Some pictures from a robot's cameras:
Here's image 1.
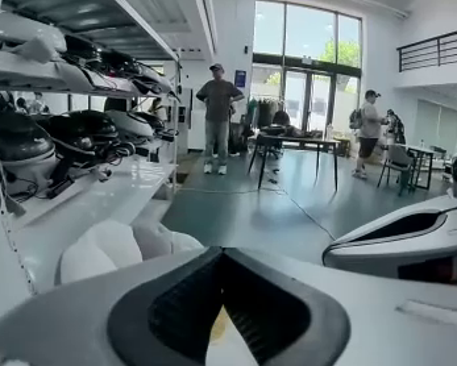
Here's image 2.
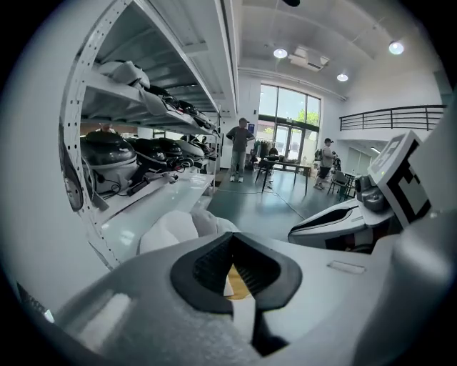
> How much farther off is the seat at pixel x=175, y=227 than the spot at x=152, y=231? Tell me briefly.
Close to 0.14 m.
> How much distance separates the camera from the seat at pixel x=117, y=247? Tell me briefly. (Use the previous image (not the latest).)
I'd estimate 0.76 m.
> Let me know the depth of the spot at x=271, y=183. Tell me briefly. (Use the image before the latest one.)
I'd say 2.94 m.
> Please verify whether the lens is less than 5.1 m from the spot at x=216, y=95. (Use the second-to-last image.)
Yep
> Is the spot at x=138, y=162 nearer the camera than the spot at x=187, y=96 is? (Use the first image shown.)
Yep
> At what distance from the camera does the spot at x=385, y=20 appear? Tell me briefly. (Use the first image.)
Roughly 3.88 m from the viewpoint.
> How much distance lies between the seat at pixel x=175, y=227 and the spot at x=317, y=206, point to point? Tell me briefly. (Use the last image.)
Straight line: 2.53 m.
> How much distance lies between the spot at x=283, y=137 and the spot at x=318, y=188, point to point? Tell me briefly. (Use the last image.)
It comes to 2.99 m.
